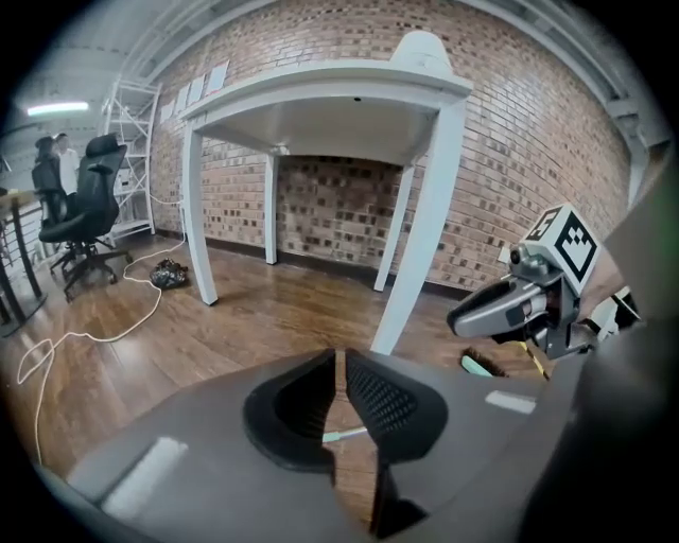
Input: What's the camera depth reading for the spot at column 438, row 150?
A. 6 inches
B. 9 inches
Output: B
Input: Need depth of the spot at column 424, row 318 from the camera.
A. 18 inches
B. 46 inches
C. 29 inches
D. 11 inches
Output: C
Input: is the spot at column 381, row 137 further away than 11 inches from cam
A. No
B. Yes
Output: B
Input: Tell me the distance from the viewpoint to the spot at column 324, row 186.
A. 33 inches
B. 16 inches
C. 23 inches
Output: A
Input: Along the viewing direction, how far away is the spot at column 439, row 245?
A. 15 inches
B. 33 inches
Output: B
Input: Tell me the distance between the camera and the spot at column 384, row 339.
A. 8 inches
B. 32 inches
C. 63 inches
D. 16 inches
Output: D
Input: Looking at this photo, what's the depth of the spot at column 452, row 187?
A. 7 inches
B. 10 inches
Output: B
